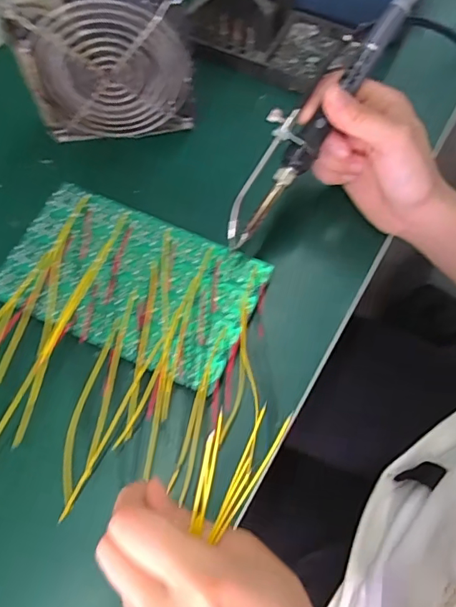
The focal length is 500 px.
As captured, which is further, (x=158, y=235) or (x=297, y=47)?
(x=297, y=47)

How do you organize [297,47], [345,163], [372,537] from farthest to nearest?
[297,47] > [372,537] > [345,163]

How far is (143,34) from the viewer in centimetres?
33.8

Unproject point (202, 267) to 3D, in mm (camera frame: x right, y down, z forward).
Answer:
(-18, -25, 353)

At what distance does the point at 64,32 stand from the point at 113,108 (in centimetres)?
6.7

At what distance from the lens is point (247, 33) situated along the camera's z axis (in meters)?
0.425

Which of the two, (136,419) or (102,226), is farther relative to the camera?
(102,226)

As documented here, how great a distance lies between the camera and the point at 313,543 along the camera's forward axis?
1.379ft

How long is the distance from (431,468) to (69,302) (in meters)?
0.300

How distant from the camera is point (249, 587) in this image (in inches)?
7.76

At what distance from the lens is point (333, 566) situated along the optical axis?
0.409m

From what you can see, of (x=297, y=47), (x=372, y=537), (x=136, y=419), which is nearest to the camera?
(x=136, y=419)

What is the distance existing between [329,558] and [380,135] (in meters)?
0.333

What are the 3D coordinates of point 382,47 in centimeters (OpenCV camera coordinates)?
(9.8, -16.3, 32.6)

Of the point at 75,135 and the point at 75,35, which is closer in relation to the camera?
the point at 75,35

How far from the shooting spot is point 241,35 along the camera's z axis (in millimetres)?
426

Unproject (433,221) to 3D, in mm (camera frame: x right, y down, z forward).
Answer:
(141, -56, 347)

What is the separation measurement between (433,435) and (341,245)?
7.20 inches

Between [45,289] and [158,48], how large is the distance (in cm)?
18.5

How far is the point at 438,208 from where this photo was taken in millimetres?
339

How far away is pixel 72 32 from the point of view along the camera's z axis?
33.3 cm

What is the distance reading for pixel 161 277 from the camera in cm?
34.9

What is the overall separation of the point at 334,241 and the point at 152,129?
0.176 meters
